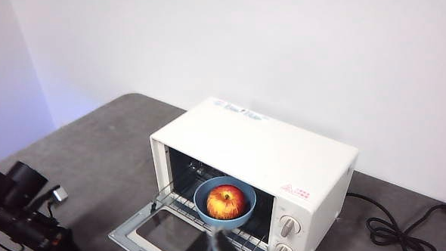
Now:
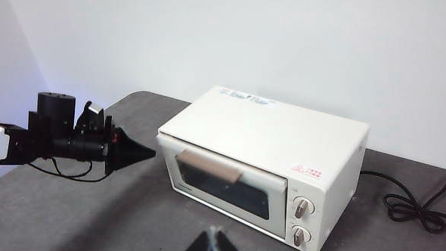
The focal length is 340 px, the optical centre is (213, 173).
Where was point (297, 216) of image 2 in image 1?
[283, 235]
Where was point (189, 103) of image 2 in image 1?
[184, 111]
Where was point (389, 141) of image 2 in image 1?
[375, 165]
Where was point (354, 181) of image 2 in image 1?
[339, 203]
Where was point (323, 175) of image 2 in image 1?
[311, 196]
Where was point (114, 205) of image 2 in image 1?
[99, 208]
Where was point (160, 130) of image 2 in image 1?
[152, 137]
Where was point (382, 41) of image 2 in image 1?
[376, 68]
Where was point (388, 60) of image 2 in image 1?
[380, 87]
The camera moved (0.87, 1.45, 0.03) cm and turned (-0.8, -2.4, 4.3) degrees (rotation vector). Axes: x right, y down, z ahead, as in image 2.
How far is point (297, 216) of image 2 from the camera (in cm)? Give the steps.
Match in image 1: (283, 235)
Lens distortion: small
Corrected for the turn = (283, 235) rotated by (0.8, 2.4, -4.3) degrees = (302, 225)
Shift in y = 225 - 216 = 9 px, too small to triangulate
Estimated depth ≈ 56.7 cm
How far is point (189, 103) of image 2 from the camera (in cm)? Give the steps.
Match in image 1: (184, 111)
Lens distortion: small
Corrected for the turn = (184, 111) rotated by (0.8, 2.4, -4.3) degrees = (193, 108)
Shift in y = 108 - 103 = 5 px, too small to triangulate
Estimated depth ≈ 116.3 cm
